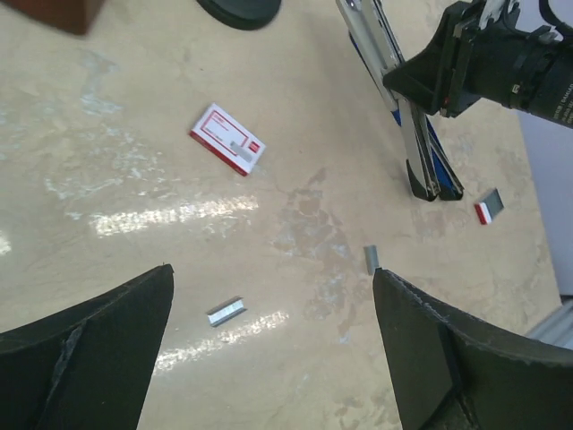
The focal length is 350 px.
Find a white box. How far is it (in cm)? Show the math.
Pixel: (218, 132)
Edge pixels: (201, 118), (256, 161)
Size in pixels = sqrt((256 - 201)**2 + (161 - 118)**2) = 70 px
Physical size ~ 6.7 cm
Depth = focal length * physical size / size in pixels = 350 * 6.7 / 70 = 33.5 cm
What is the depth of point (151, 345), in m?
0.12
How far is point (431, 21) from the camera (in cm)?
58.2
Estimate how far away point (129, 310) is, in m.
0.11
